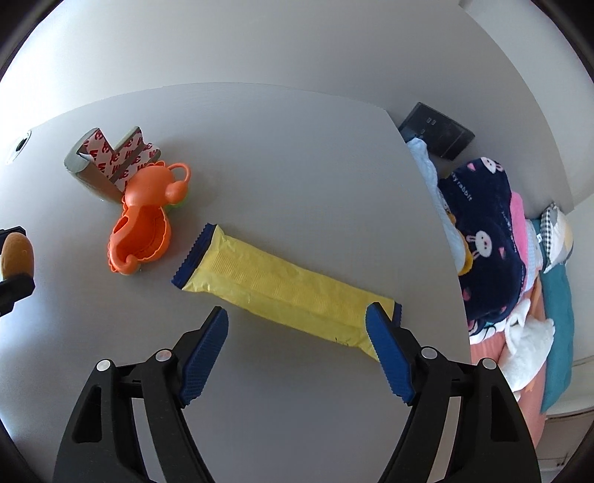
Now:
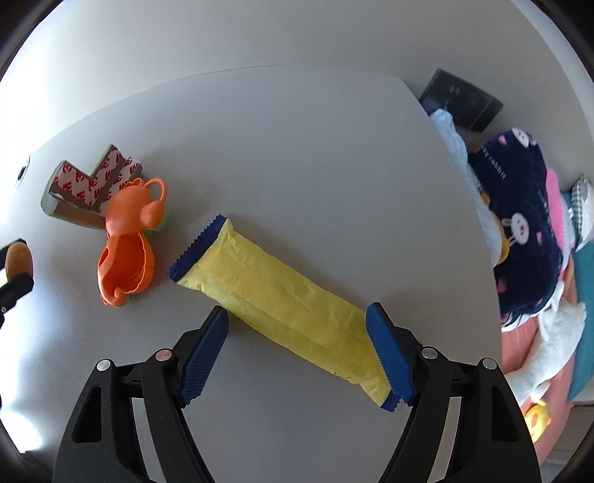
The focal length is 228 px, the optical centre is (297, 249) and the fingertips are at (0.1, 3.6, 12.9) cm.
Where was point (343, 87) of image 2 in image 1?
[335, 111]
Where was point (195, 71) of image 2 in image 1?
[207, 78]
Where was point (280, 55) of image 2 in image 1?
[283, 76]
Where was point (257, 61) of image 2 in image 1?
[262, 78]
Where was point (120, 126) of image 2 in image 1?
[134, 115]
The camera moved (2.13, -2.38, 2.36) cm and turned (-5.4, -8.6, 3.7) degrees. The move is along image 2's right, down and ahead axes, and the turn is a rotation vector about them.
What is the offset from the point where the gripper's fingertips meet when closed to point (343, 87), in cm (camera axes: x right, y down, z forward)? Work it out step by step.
In image 1: (335, 111)
Lens distortion: too large to triangulate
Depth: about 18.4 cm
Right of the camera: about 4.7 cm
Down from the camera: about -16.4 cm
Offset = (right, down, depth) - fingertips = (4.7, -16.4, 18.4) - (0.1, 3.6, 12.9) = (4.6, -20.0, 5.5) cm
Between the fingers? no
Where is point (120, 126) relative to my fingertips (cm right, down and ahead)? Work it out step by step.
In image 1: (134, 115)
Lens distortion: too large to triangulate
Depth: about 15.0 cm
Right of the camera: about -17.5 cm
Down from the camera: about -12.3 cm
Offset = (right, down, depth) - fingertips = (-17.5, -12.3, 15.0) - (0.1, 3.6, 12.9) = (-17.6, -15.9, 2.1) cm
Between the fingers? no
